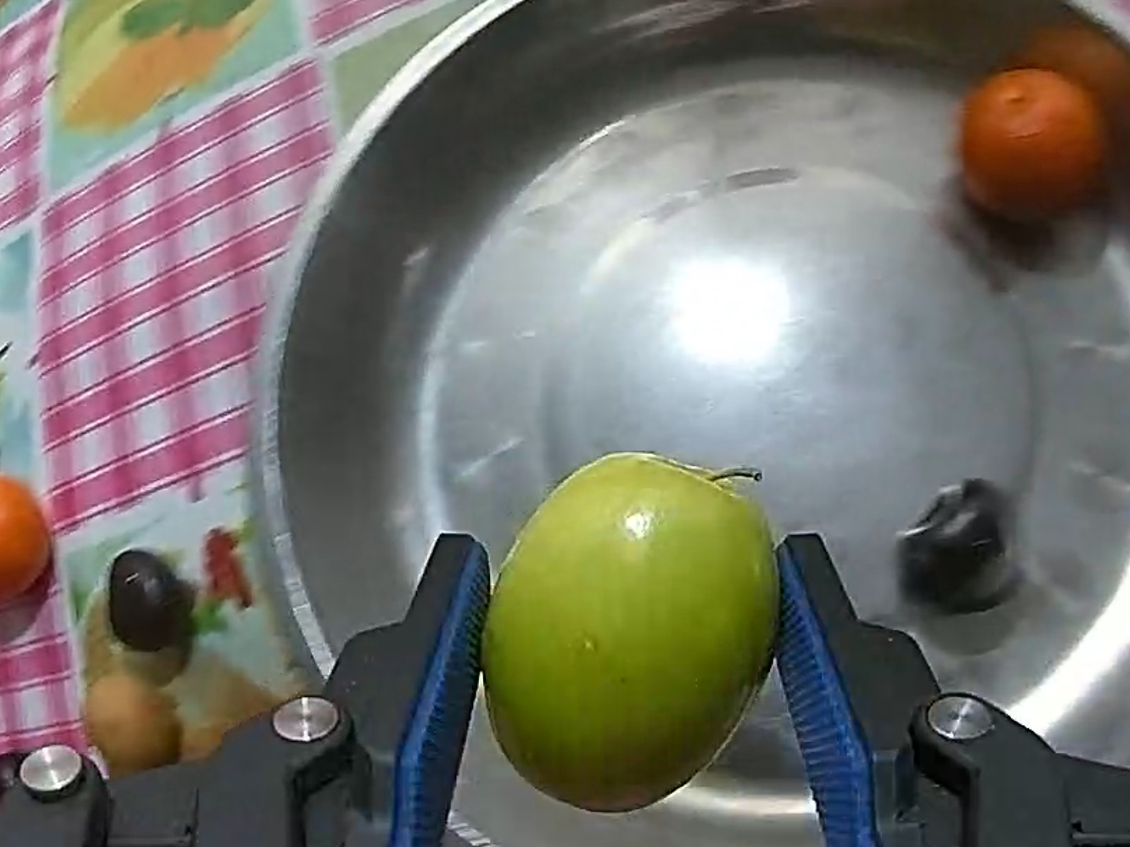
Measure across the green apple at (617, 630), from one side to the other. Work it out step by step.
Actual size ≈ 3.7 cm
Edges: (493, 591), (763, 677)
Size in pixels = √((763 - 493)² + (677 - 591)²) = 283 px
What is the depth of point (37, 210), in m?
0.262
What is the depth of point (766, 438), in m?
0.189
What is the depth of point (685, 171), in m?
0.214
